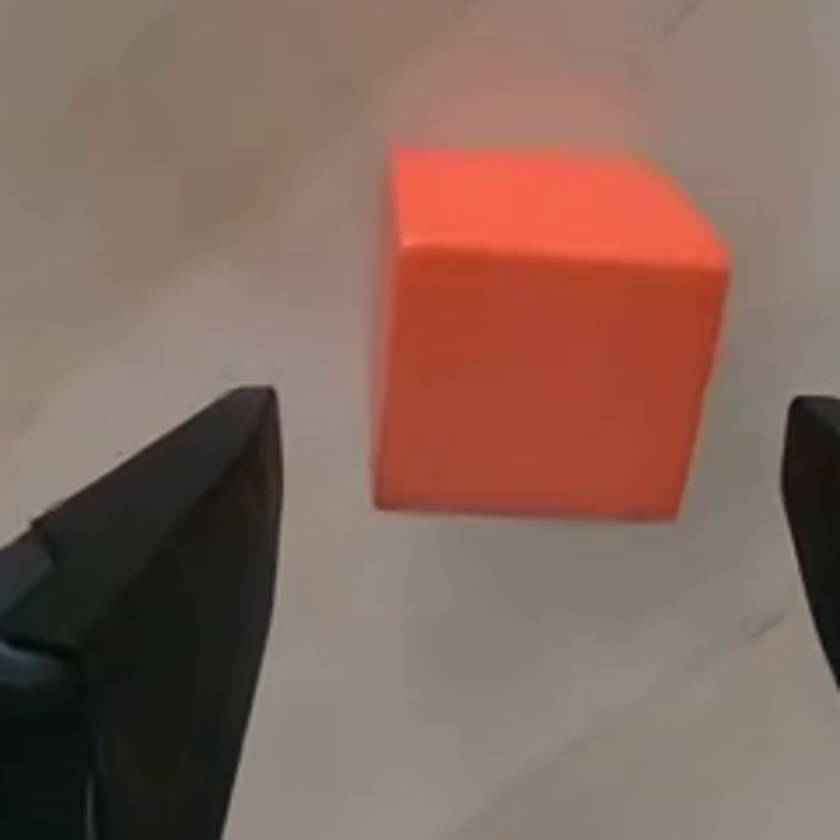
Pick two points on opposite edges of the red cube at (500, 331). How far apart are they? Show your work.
Physical size ≈ 3.0 cm
Endpoints: (378, 325), (717, 343)
Size in pixels = sqrt((717 - 378)^2 + (343 - 325)^2) = 339 px
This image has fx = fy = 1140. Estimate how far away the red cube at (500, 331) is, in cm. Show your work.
Distance = focal length * physical size / size in pixels = 1140 * 3.0 / 339 = 10.1 cm
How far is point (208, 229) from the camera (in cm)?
12.7
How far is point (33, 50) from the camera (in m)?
0.118
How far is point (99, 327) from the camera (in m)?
0.131
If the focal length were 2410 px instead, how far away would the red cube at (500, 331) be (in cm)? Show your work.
Distance = focal length * physical size / size in pixels = 2410 * 3.0 / 339 = 21.3 cm
